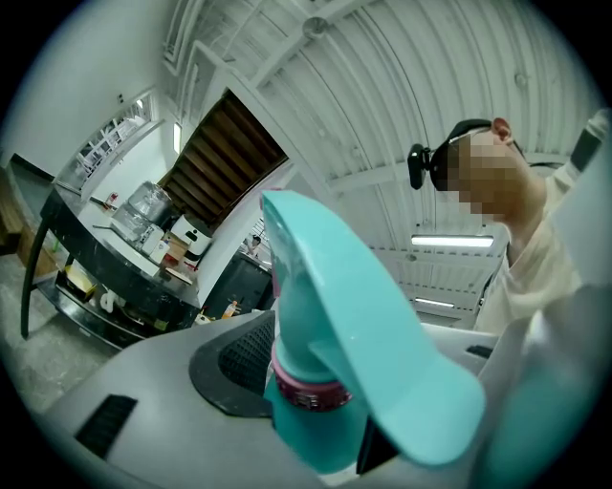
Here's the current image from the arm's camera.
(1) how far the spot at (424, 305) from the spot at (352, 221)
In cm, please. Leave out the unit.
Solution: 468
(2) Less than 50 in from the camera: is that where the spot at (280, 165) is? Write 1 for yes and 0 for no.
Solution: 0
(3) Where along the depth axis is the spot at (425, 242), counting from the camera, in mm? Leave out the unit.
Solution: 1717
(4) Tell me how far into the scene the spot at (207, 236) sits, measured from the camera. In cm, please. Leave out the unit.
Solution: 173
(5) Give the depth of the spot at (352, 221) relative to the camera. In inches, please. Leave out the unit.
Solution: 103
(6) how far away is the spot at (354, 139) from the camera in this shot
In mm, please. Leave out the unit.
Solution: 1419
